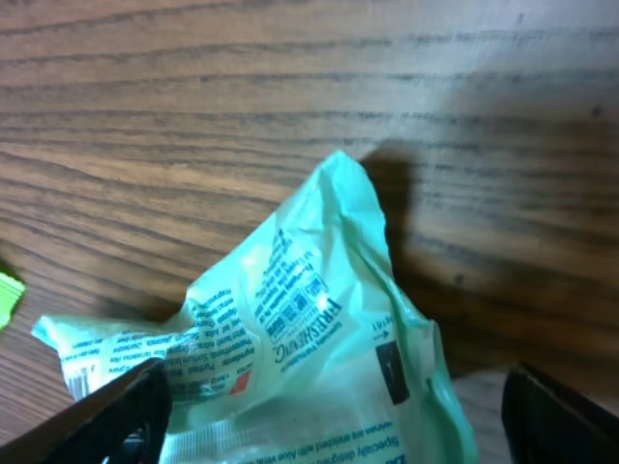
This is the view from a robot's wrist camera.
Tell me how to nudge the arm so it's aiming right at the pale green packet at pixel (300, 348). (Unit: millimetres)
6 to the left / 16 up
